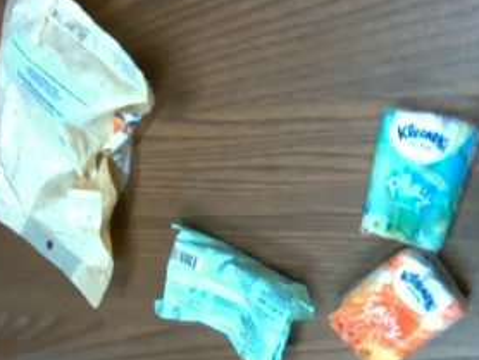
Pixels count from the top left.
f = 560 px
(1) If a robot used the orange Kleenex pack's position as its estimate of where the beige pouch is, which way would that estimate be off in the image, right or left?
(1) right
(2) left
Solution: (1)
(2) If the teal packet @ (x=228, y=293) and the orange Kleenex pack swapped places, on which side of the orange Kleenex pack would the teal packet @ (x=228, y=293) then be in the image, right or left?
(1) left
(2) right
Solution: (2)
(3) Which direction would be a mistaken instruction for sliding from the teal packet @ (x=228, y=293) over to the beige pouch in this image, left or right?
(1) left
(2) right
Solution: (2)
